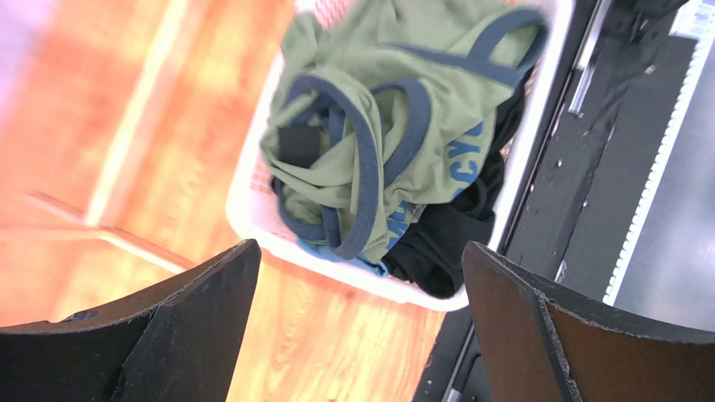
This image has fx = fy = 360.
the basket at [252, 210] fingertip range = 0.249 m
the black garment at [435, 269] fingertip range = 0.214 m
